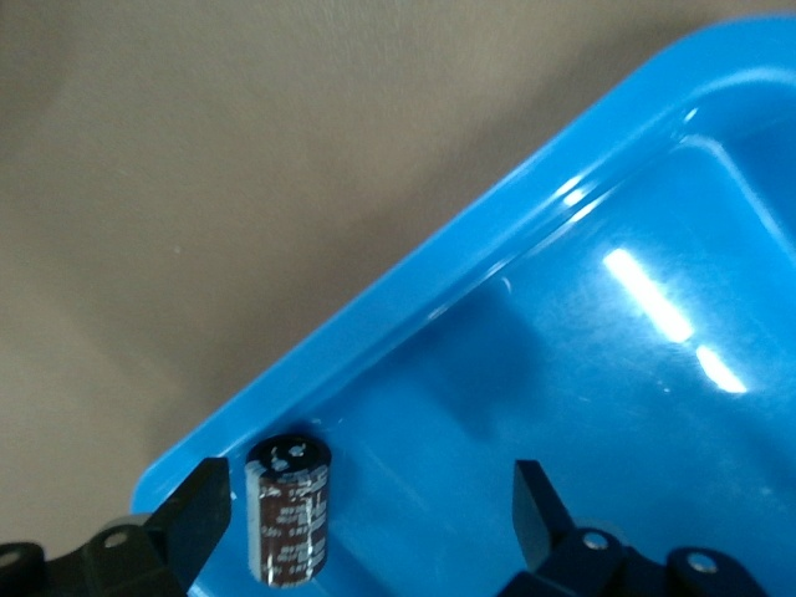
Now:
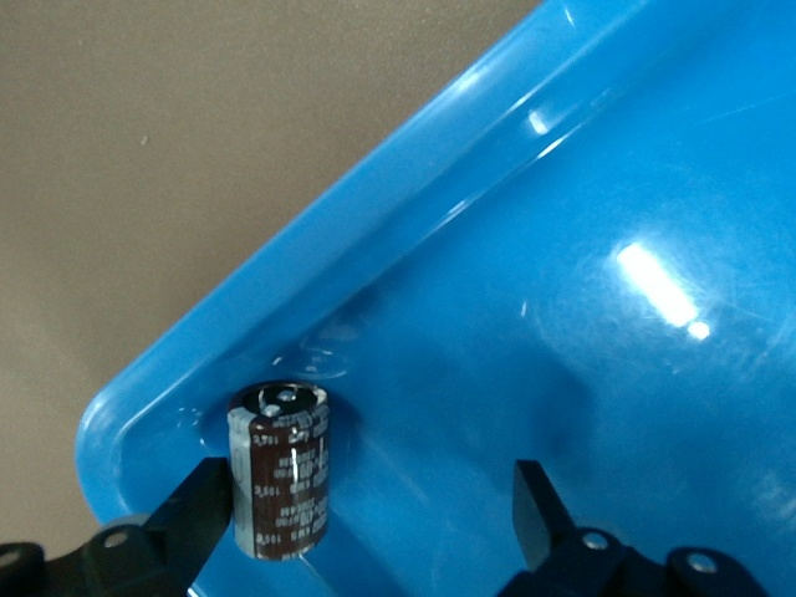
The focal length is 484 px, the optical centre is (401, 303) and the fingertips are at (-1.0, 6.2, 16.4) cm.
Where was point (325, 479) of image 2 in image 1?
[322, 523]
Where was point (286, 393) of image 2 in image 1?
[296, 449]
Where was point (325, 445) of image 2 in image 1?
[322, 497]
